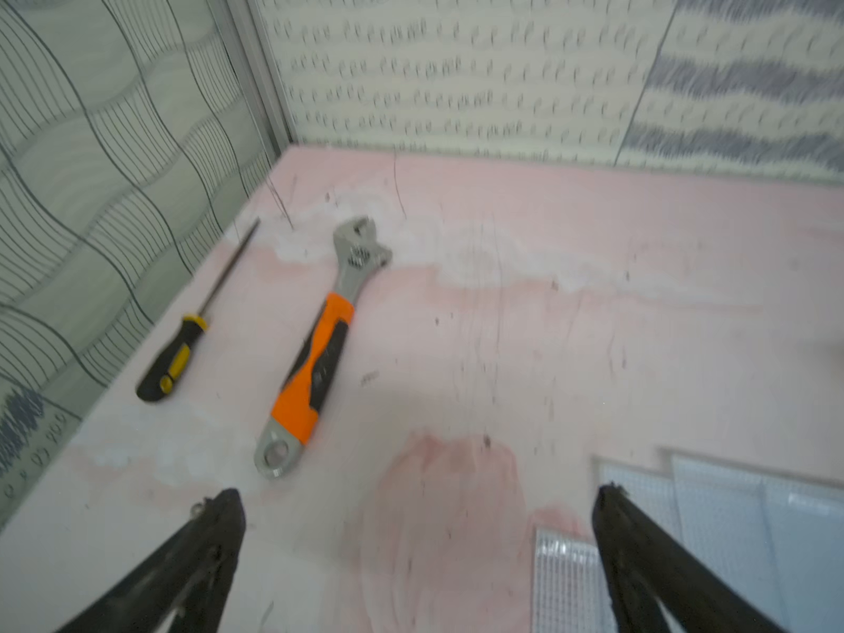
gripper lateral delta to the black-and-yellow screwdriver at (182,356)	15.9 cm to the left
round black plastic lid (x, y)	not in this picture
